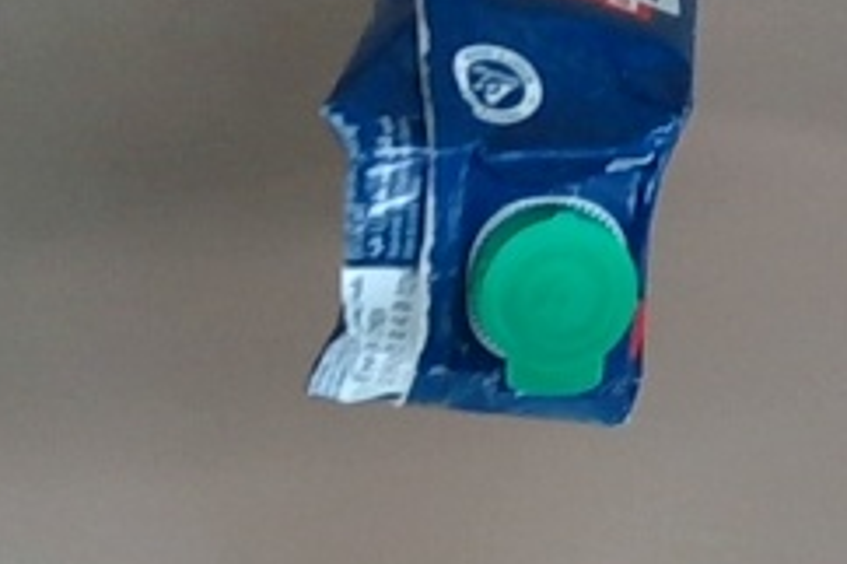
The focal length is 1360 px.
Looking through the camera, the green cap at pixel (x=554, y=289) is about 26 cm away.
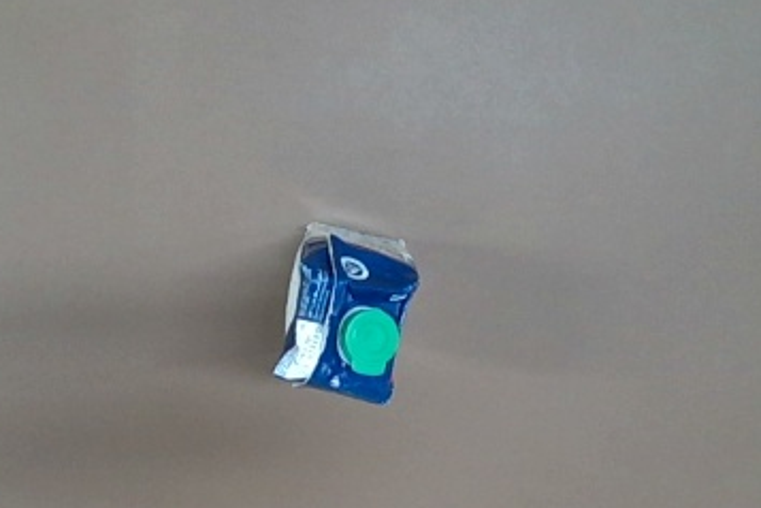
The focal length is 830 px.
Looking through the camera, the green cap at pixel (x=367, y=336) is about 44 cm away.
